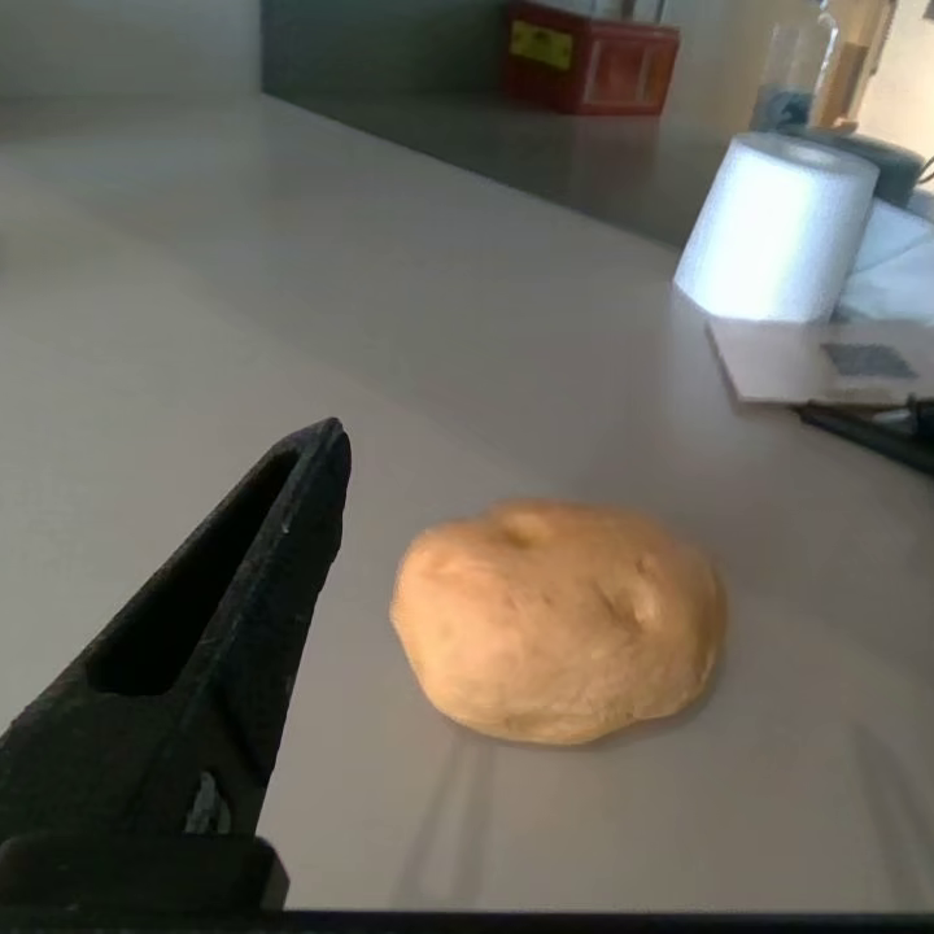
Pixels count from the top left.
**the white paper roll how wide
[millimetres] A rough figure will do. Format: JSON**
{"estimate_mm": 95}

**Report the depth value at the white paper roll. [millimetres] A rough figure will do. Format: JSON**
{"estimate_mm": 476}

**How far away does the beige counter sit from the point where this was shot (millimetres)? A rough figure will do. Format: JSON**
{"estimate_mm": 315}

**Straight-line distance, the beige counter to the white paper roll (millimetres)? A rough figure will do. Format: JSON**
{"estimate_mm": 352}

